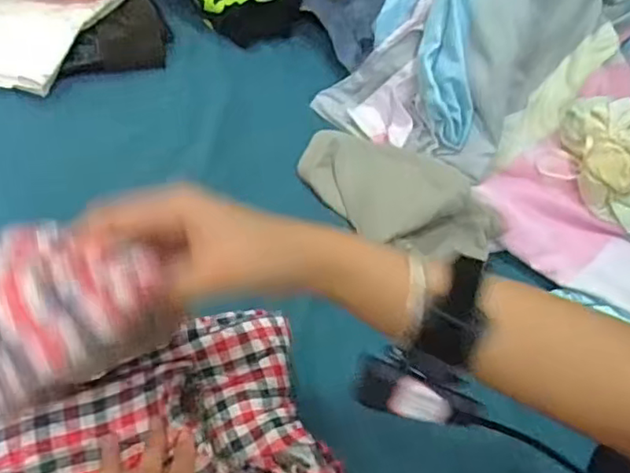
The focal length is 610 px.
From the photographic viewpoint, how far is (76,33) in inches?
27.91

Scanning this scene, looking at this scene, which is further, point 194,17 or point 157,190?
point 194,17

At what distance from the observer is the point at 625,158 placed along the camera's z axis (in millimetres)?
578

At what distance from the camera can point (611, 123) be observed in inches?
23.50

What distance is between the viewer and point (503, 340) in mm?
350

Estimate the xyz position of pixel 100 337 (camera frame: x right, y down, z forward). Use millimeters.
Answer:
(-100, 47, 280)

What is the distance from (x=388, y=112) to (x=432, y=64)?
7.6 cm

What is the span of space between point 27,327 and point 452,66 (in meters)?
0.496

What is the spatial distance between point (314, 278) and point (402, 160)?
1.064 feet

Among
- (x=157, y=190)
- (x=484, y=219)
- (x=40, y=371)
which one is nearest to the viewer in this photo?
(x=40, y=371)

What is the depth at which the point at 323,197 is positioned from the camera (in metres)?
0.638

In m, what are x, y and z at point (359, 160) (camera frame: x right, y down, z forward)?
(0.045, -0.078, 0.643)

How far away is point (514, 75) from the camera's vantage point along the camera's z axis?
631 mm

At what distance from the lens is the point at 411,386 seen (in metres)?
0.352

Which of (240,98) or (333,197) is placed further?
(240,98)

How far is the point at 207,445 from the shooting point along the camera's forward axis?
0.407m

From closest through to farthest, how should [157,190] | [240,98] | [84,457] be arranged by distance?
[84,457], [157,190], [240,98]

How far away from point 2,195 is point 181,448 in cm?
37.9

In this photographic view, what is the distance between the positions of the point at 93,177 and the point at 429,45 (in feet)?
1.268

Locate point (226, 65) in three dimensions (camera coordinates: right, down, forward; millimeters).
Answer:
(-110, -207, 760)

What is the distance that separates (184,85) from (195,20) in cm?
10.5

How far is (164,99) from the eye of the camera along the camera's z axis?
733 millimetres

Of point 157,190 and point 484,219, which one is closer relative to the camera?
point 484,219
